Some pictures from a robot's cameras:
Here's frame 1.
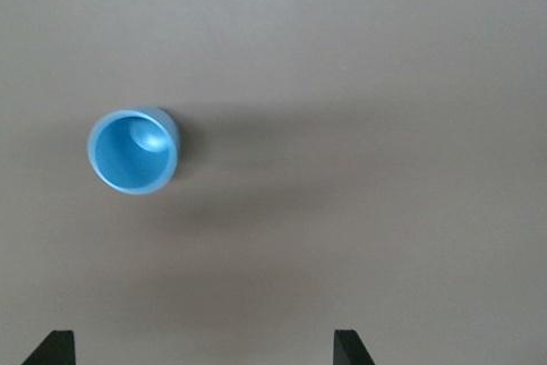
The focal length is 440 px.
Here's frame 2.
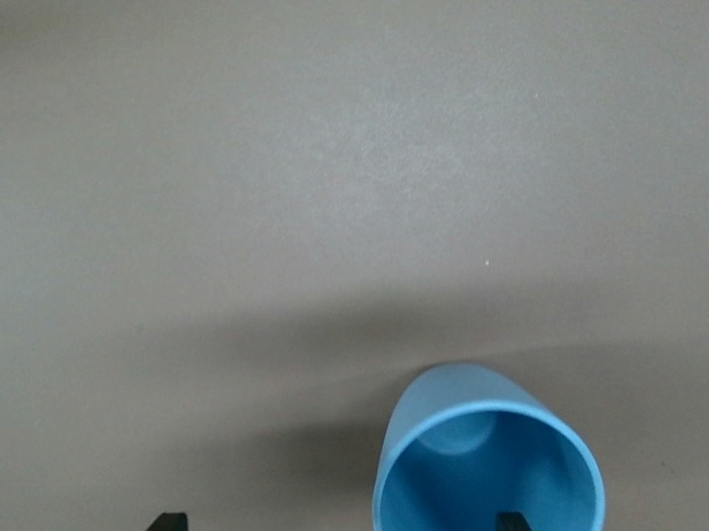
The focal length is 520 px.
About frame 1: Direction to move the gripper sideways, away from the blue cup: right.
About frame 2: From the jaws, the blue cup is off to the right as seen in the photo.
